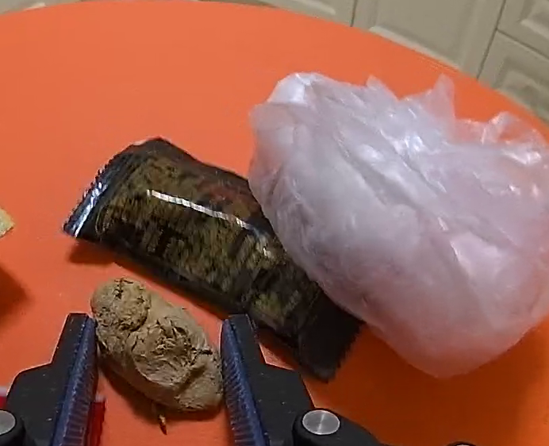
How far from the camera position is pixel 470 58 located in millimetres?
1207

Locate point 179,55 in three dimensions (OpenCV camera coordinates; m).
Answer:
(-0.040, -0.074, 0.204)

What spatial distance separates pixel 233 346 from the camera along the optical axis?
0.344 ft

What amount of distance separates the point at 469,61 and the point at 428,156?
4.237ft

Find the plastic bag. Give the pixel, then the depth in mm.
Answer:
[421,205], 100 mm

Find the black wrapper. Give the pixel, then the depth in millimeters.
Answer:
(199,221), 131 millimeters

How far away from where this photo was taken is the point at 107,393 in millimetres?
111

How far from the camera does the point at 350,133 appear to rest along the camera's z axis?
107 mm

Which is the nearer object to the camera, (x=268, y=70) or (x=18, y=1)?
(x=268, y=70)

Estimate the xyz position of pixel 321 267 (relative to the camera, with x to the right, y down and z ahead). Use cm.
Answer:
(1.1, 1.0, 11.3)

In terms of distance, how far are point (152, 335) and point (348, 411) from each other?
0.05m

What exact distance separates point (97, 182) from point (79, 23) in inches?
4.75

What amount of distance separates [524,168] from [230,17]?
173 mm

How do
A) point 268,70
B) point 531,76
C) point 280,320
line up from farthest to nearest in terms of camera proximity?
point 531,76 > point 268,70 > point 280,320

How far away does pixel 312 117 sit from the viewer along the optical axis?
4.46 inches

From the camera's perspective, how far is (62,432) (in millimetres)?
72

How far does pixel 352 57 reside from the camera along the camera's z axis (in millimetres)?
219

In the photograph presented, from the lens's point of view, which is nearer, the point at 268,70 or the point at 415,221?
the point at 415,221

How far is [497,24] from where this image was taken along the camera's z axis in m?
1.10
